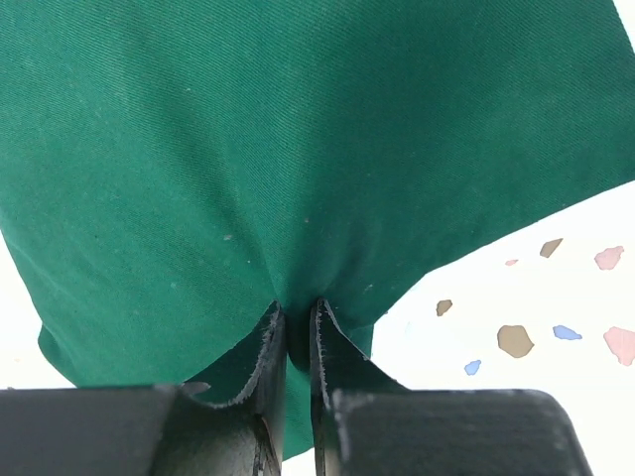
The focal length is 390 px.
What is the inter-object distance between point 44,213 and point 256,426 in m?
0.144

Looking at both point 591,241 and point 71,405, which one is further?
point 591,241

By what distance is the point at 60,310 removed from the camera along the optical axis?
191 millimetres

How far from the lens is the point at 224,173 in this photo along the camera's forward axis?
12.7 centimetres

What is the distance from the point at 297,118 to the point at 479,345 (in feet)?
0.442

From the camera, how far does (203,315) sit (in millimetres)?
161

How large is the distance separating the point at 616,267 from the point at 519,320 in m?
0.042

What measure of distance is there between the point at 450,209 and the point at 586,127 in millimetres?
51

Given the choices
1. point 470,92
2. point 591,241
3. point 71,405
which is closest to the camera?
point 71,405

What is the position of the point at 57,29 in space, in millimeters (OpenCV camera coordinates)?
(-85, -67, 122)

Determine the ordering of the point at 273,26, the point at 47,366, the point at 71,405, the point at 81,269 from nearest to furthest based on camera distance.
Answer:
the point at 71,405 < the point at 273,26 < the point at 81,269 < the point at 47,366

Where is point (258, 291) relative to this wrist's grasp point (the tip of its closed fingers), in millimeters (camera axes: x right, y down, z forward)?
(-17, -5, 3)

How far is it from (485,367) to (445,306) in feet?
0.125

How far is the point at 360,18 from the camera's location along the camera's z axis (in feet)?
0.336

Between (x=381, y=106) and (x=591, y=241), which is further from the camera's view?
(x=591, y=241)

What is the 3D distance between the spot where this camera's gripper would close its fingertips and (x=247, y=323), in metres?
0.029

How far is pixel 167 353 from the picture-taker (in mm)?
177

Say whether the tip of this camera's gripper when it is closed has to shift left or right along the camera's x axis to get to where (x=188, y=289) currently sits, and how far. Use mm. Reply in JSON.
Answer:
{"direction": "left", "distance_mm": 47}

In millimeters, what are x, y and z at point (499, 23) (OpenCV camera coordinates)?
(53, -66, 115)

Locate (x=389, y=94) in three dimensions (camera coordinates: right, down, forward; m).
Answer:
(0.020, -0.044, 0.117)

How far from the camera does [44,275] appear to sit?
0.594 ft

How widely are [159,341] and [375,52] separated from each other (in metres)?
0.149

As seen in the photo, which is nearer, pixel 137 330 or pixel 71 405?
pixel 71 405

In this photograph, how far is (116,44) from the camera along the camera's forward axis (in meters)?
0.116

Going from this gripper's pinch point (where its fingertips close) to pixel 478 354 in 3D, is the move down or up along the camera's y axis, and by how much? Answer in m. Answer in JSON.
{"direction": "down", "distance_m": 0.029}

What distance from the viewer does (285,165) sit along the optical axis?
0.371 ft

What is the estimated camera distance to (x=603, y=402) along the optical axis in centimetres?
17.3
